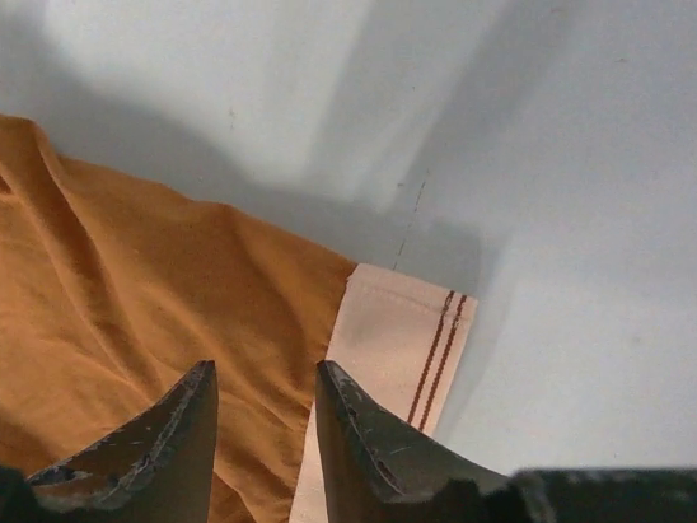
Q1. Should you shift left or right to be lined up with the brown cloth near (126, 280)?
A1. Left.

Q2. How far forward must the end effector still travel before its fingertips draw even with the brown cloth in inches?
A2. 1.5 inches.

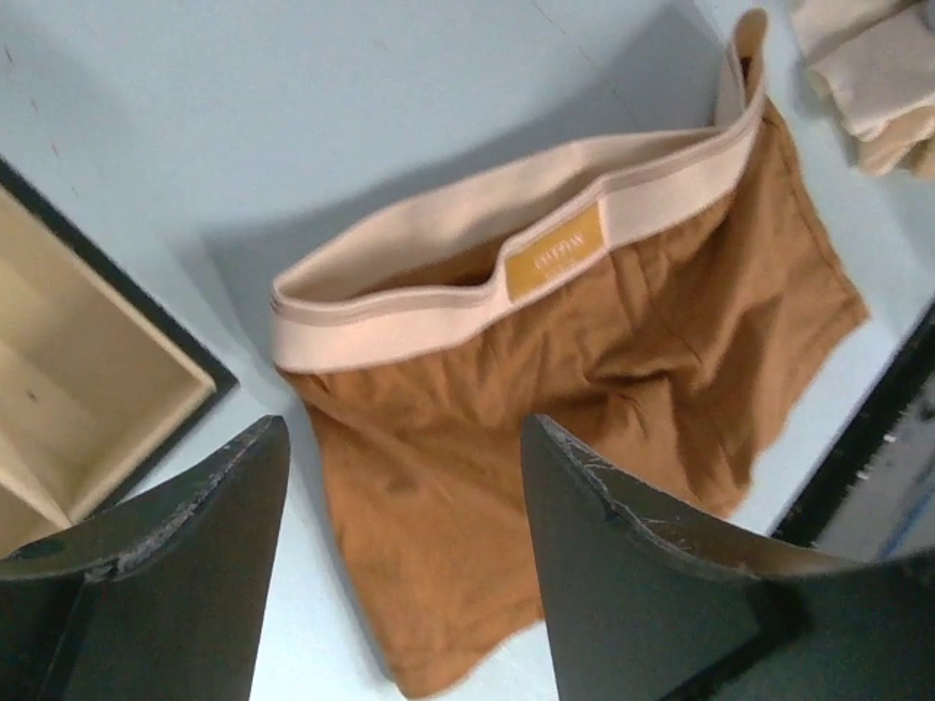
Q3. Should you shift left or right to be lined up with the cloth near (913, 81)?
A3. Right.

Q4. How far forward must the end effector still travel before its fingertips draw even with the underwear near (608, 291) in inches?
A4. 5.4 inches.

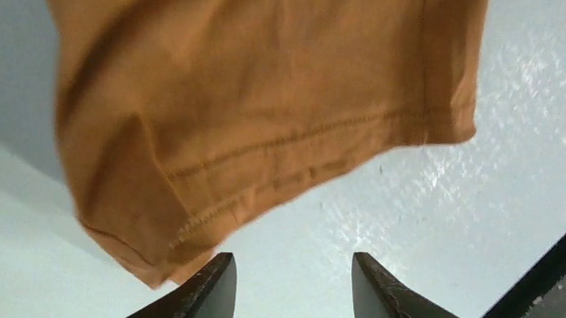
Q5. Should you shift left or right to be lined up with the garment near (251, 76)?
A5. Left.

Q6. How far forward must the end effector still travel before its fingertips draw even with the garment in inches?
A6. 2.6 inches.

